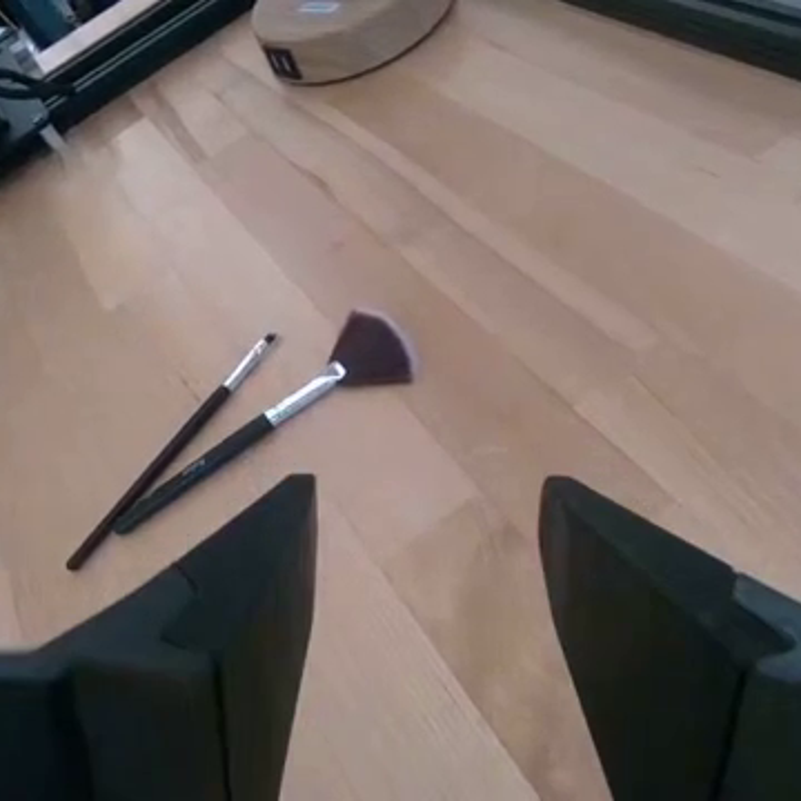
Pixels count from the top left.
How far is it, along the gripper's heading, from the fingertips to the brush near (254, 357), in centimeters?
24.3 cm
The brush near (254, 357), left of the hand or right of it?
Left
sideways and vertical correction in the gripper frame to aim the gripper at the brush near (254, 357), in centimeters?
Left: 6.2 cm; down: 4.7 cm
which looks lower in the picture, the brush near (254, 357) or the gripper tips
The gripper tips
